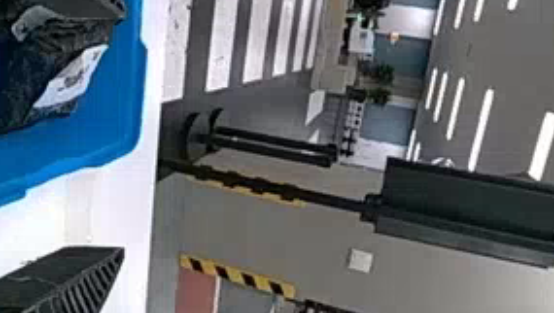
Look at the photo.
Operator: What's the range from the camera to point (245, 148)?
Robot: The range from the camera to point (245, 148) is 2.61 m.
Operator: I want the one farther from the camera, point (247, 247) or point (345, 72).
Robot: Out of point (247, 247) and point (345, 72), the one further from the camera is point (345, 72).
Operator: Point (455, 282) closer than 6 m to the lens? Return a boolean.
Robot: true
